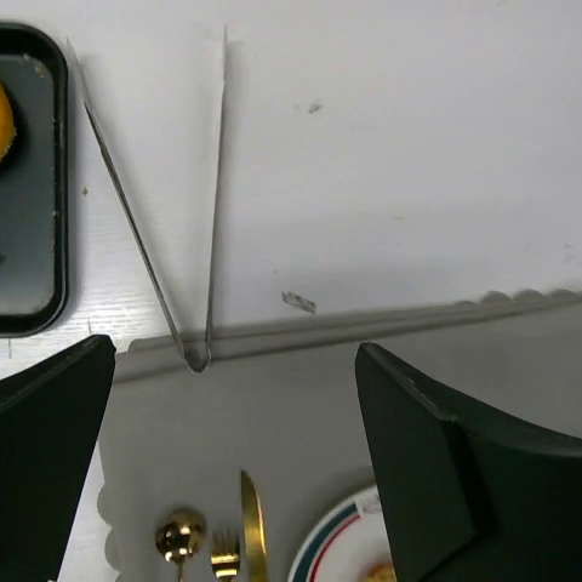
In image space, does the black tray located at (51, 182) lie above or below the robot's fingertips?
The black tray located at (51, 182) appears above the robot's fingertips in the camera image.
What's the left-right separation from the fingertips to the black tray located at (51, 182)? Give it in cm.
Approximately 15.6 cm to the left.
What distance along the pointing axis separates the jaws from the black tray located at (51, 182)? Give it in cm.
Looks like 22.8 cm.
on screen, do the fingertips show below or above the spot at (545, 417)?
The fingertips appear above the spot at (545, 417) in the photo.
